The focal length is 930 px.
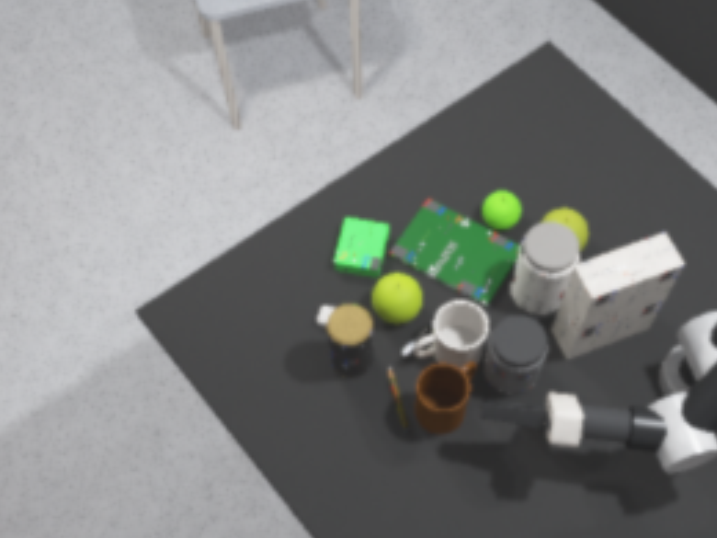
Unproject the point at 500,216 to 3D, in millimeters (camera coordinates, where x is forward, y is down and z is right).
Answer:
(1515, -84, 231)

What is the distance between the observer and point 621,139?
1647 millimetres

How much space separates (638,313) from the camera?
4.522 feet

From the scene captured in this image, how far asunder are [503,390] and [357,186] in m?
0.448

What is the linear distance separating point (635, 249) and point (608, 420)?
0.248 meters

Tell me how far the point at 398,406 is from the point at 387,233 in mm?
308

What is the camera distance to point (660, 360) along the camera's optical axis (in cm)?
142.8

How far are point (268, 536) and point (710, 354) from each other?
1299 mm

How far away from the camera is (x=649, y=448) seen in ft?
4.015

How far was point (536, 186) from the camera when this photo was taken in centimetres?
160.1

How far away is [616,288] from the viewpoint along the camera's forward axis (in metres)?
1.269

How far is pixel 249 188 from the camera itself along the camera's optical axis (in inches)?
108.16

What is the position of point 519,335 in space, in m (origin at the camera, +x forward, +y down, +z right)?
(1.336, 0.096, 0.235)

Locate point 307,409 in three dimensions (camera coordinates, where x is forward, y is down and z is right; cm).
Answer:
(140.3, 21.4, -7.7)

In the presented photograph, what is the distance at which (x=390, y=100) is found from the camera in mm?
2900

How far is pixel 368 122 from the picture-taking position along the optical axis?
2.859 meters
